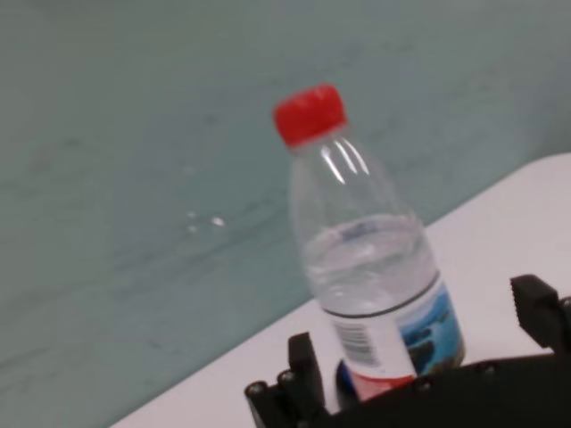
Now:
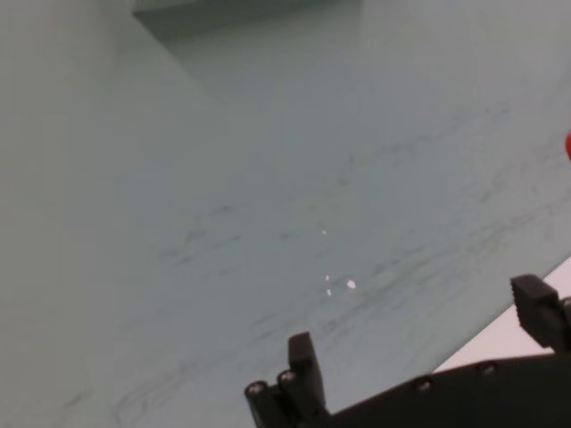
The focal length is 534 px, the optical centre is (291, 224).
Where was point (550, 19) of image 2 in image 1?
out of view
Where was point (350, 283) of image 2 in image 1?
[216, 220]
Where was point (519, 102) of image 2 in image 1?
[430, 39]
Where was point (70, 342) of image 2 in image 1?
out of view
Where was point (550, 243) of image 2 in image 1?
[450, 188]
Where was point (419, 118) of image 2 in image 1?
[307, 54]
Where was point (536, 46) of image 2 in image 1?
out of view
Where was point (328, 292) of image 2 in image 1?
[192, 228]
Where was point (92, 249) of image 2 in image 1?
out of view
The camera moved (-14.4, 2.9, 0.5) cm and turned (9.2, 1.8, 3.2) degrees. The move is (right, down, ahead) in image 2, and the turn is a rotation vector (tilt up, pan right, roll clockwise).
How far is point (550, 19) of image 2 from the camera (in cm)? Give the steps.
Same point in image 1: out of view, so can't triangulate
Depth ≈ 69.3 cm
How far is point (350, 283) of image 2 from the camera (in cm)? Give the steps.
Same point in image 1: (216, 220)
Lens distortion: small
Corrected for the turn = (216, 220) rotated by (-9.2, -1.8, -3.2) degrees = (200, 311)
Shift in x = 200 − 350 = -150 px
Pixels from centre = 200 − 291 = -91 px
Depth = (focal length × move right − pixels from centre × move ahead) ÷ shift = (534 × (-14.4) − (-91) × 0.5) ÷ (-150) = (-7689.6 − (-45.5)) ÷ (-150) = -7644.1 ÷ (-150) = 51.0 cm
